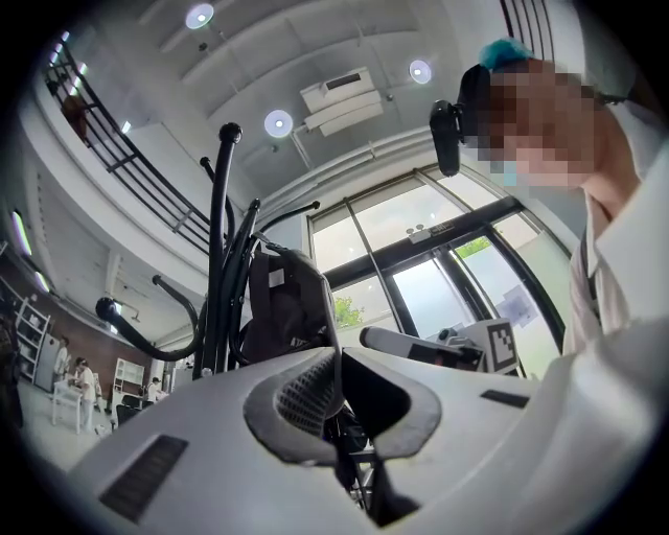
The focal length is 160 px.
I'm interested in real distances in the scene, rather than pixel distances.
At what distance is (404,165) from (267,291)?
362.3 cm

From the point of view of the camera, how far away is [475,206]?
200.9cm

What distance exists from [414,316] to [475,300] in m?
0.674

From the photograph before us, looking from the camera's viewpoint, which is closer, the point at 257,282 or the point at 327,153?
the point at 257,282

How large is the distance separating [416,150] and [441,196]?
1.247 meters

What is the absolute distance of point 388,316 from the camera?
1683mm

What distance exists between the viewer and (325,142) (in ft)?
10.001

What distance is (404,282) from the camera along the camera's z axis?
180.7cm

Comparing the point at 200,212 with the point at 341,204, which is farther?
the point at 341,204

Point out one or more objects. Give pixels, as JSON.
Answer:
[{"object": "cap", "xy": [277, 315]}]

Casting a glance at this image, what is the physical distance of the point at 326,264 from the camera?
2.529 metres

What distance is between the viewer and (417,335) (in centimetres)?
140.8

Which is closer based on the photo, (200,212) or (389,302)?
(389,302)

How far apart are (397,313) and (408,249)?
859 millimetres

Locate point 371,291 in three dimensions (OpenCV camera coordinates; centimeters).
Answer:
(43.0, 28.4, 193.9)

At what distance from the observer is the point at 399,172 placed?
2.890 m

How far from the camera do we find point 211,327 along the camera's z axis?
14.1 centimetres

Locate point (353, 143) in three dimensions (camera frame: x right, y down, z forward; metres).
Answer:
(0.394, -2.964, 3.166)
